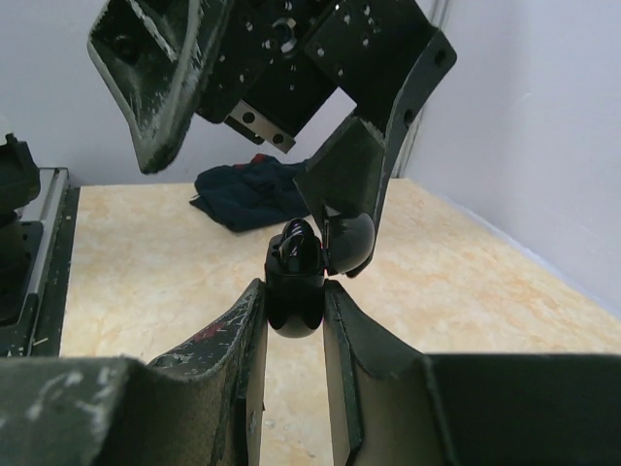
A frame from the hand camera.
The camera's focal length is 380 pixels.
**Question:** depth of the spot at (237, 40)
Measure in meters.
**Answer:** It's about 0.157 m away.

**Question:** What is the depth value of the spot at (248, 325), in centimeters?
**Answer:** Its depth is about 10.0 cm.

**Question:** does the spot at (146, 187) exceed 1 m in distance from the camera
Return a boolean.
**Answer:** false

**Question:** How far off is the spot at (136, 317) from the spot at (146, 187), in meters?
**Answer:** Approximately 0.337 m.

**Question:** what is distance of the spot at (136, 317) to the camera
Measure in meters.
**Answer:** I'd estimate 0.405 m.

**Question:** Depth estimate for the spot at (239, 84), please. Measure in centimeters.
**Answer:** 16.7 cm, roughly.

